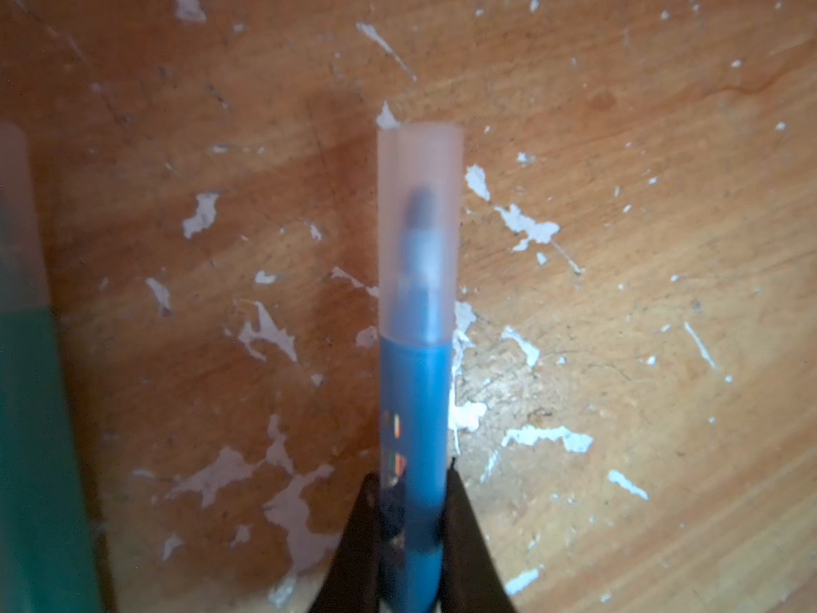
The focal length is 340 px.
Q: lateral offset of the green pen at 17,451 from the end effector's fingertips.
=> 7.9 cm to the left
